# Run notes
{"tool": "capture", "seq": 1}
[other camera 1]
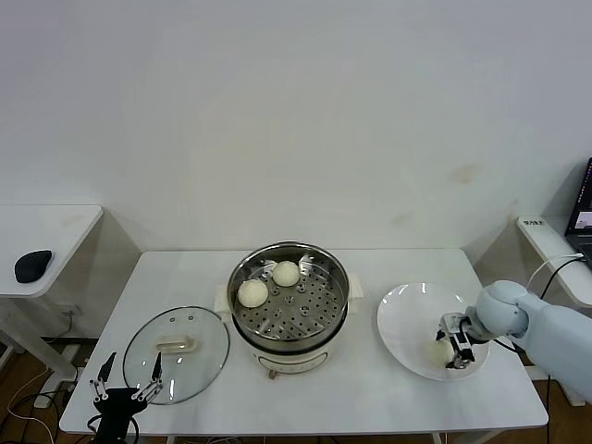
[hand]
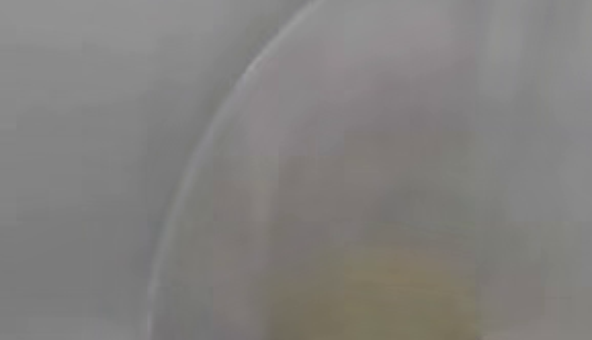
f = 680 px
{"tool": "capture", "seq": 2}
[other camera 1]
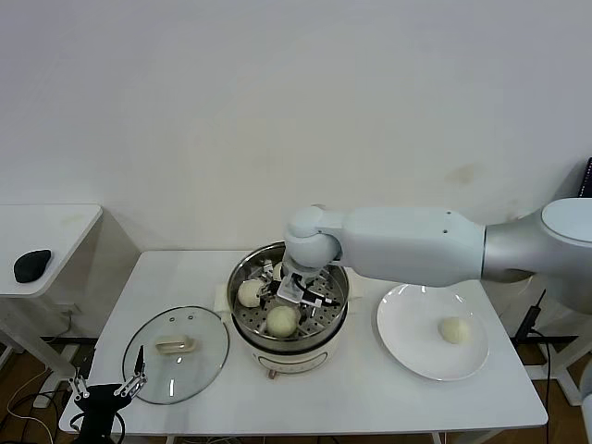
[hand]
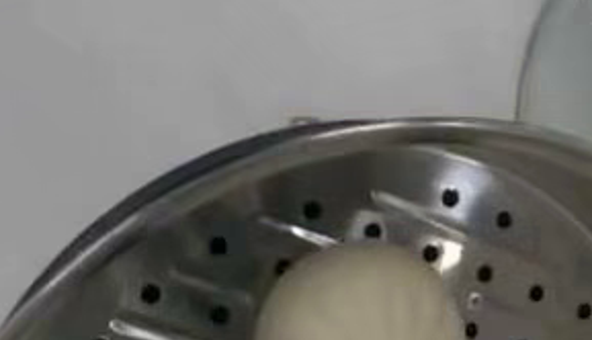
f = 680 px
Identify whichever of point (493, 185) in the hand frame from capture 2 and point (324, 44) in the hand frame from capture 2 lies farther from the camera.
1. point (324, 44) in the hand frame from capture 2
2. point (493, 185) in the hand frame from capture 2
1. point (324, 44) in the hand frame from capture 2
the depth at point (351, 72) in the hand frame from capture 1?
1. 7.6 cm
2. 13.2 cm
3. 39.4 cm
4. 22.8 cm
4. 22.8 cm
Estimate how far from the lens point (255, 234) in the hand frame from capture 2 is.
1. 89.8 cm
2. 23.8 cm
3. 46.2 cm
2. 23.8 cm
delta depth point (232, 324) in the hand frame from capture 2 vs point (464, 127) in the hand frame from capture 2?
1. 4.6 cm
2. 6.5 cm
2. 6.5 cm
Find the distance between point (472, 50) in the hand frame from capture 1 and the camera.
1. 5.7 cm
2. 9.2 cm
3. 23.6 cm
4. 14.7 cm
3. 23.6 cm
